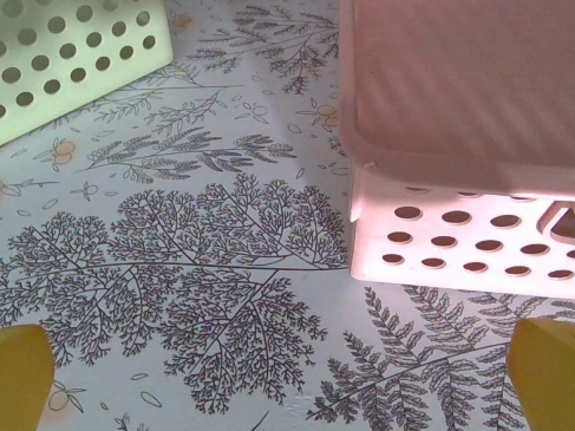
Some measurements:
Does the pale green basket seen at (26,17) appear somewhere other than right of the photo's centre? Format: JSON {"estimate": "yes"}
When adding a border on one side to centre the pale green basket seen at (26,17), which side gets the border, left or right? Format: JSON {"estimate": "left"}
